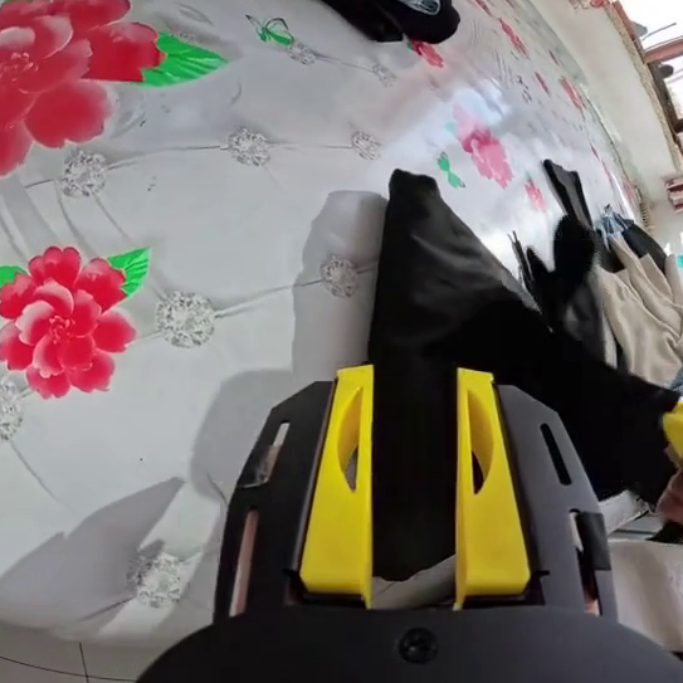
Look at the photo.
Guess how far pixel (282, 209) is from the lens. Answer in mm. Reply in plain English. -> Looks like 278 mm.
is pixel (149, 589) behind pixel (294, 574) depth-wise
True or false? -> True.
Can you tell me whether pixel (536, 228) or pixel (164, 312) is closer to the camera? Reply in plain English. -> Pixel (164, 312) is closer.
